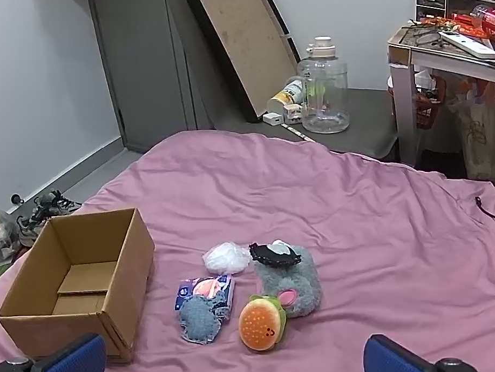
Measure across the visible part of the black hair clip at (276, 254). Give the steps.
Real span: about 5.5 cm
Edge pixels: (250, 254), (298, 254)
Apparent span = 298 - 250 = 48 px
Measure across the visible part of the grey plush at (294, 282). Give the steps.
Real span: about 6.9 cm
Edge pixels: (259, 293), (317, 275)
Apparent span = sqrt((317 - 259)^2 + (293 - 275)^2) = 61 px
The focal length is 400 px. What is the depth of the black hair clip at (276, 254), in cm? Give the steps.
Distance from the camera = focal length * real span / apparent span = 400 * 5.5 / 48 = 45.8 cm
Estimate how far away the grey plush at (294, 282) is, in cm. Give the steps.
Distance from the camera = focal length * real span / apparent span = 400 * 6.9 / 61 = 45.2 cm
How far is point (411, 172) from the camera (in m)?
0.653
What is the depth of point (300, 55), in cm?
116.9
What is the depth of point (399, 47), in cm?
59.1
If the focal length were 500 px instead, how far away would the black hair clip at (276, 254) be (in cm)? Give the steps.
Distance from the camera = focal length * real span / apparent span = 500 * 5.5 / 48 = 57.3 cm
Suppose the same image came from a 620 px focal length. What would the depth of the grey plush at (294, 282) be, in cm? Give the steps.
Distance from the camera = focal length * real span / apparent span = 620 * 6.9 / 61 = 70.1 cm
